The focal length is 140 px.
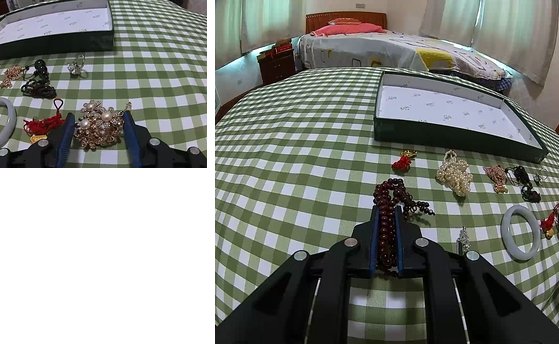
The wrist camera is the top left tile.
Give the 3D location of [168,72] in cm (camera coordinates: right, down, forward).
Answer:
(8.9, -1.5, 17.6)

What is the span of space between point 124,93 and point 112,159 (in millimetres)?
74

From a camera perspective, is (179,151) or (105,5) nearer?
(179,151)

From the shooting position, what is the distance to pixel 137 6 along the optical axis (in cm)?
35.3

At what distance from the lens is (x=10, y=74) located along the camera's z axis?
18.1 cm

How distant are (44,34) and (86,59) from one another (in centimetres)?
13.5

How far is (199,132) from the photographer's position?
11.8 centimetres

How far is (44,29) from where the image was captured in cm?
27.5

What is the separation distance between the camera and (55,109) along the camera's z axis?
146 millimetres

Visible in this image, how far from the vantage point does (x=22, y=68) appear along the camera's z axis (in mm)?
194

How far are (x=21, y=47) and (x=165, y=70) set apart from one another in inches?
8.94

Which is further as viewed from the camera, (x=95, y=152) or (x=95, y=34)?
(x=95, y=34)

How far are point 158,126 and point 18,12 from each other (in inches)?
17.90

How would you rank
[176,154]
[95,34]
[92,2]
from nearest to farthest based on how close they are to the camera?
1. [176,154]
2. [95,34]
3. [92,2]

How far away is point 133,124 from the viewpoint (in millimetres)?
94

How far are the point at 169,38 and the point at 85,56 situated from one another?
16.4 cm

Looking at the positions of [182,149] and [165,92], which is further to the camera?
[165,92]

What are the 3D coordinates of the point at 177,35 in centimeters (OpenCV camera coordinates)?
(15.2, -9.8, 24.5)

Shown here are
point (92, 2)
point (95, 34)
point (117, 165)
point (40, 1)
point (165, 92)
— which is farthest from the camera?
point (40, 1)

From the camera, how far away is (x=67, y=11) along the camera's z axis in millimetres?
341

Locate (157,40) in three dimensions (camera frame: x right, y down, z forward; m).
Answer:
(0.097, -0.078, 0.230)

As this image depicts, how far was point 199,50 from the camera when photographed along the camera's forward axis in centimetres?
21.2

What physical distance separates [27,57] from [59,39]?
0.072 m
